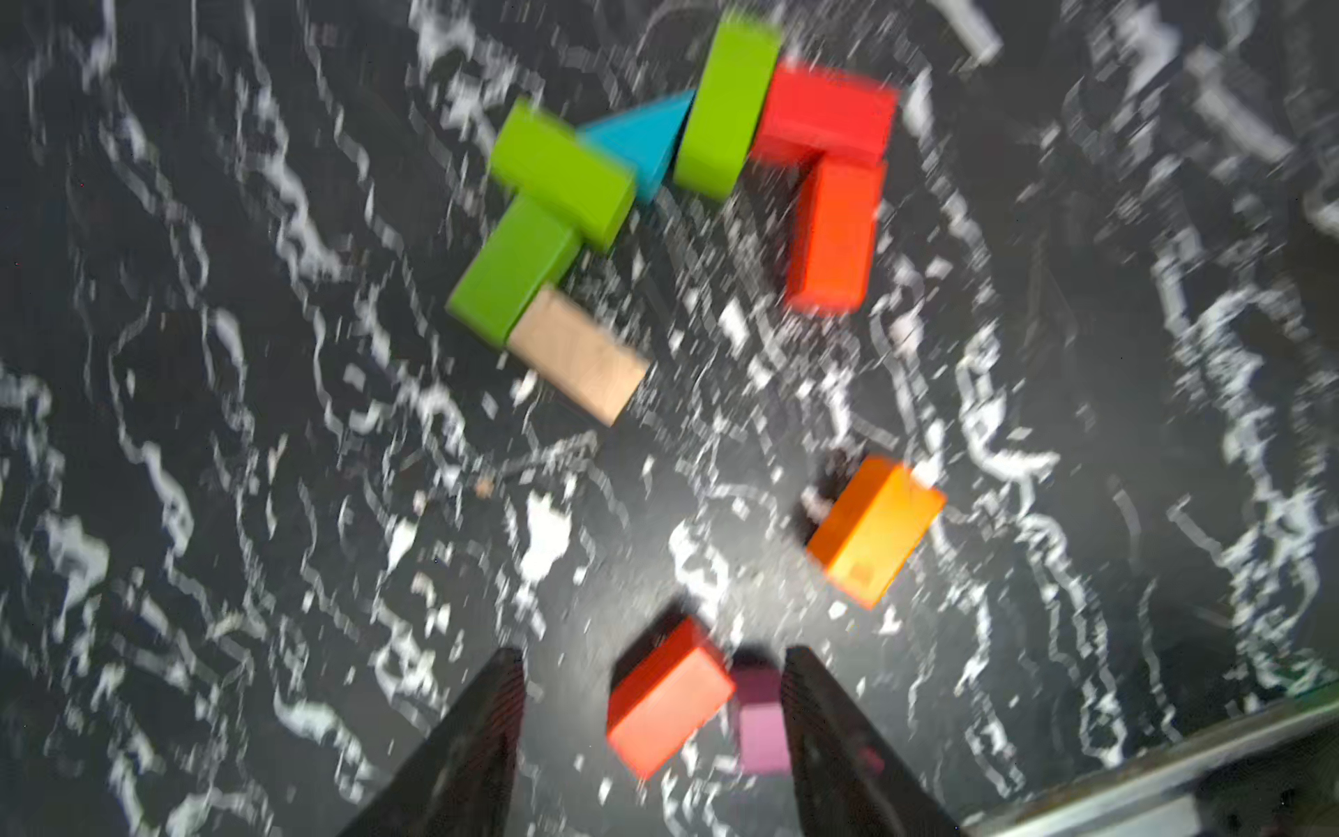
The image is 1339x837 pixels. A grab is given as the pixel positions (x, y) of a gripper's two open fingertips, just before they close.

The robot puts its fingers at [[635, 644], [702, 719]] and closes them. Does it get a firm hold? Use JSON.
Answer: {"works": true}

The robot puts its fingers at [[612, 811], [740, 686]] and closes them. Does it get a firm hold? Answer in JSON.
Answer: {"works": false, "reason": "slips"}

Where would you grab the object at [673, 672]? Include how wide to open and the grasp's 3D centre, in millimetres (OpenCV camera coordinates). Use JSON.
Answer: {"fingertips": [[606, 747], [735, 621]], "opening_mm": 90, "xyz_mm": [8, 131, 240]}

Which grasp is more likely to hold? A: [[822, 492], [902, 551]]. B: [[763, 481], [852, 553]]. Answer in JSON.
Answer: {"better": "A", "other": "finger_hits_object"}

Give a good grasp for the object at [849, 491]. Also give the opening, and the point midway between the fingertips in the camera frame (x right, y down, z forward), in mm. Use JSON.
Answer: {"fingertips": [[821, 472], [891, 589]], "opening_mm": 69, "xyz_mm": [103, 58, 240]}

